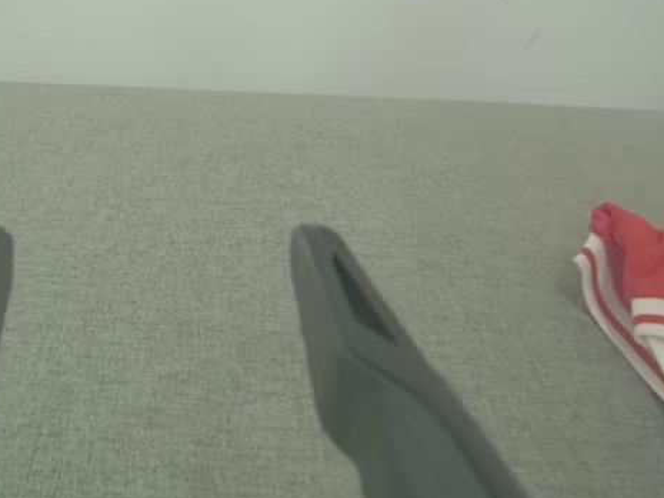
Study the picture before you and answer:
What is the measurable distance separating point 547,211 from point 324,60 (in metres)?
0.350

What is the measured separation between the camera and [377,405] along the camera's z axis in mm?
84

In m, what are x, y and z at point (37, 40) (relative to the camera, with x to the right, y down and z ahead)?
(-0.266, -0.195, 0.596)

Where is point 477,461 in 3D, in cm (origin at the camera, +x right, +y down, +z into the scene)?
(1.4, 2.1, 7.6)

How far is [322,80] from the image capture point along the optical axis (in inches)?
26.31

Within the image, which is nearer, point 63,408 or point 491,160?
point 63,408

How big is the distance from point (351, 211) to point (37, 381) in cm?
16.7

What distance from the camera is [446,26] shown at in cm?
65.9

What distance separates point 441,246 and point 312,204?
60 millimetres

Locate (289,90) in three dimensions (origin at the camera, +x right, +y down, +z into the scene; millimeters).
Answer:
(-40, -151, 667)

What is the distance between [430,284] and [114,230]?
0.135 meters

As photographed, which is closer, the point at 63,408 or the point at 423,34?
the point at 63,408

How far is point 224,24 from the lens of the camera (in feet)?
2.041

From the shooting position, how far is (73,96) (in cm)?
43.5

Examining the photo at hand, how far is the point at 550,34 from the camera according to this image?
26.78 inches

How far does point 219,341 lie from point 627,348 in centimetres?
14.7

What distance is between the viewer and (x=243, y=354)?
9.92 inches

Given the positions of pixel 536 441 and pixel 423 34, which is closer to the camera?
pixel 536 441

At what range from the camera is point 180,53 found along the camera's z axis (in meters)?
0.629

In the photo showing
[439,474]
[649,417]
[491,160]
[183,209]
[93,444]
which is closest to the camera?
[439,474]

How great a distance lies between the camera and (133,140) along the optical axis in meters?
0.378

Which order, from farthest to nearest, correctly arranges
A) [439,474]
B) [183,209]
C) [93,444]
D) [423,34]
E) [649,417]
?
[423,34], [183,209], [649,417], [93,444], [439,474]

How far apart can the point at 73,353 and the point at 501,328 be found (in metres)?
0.160
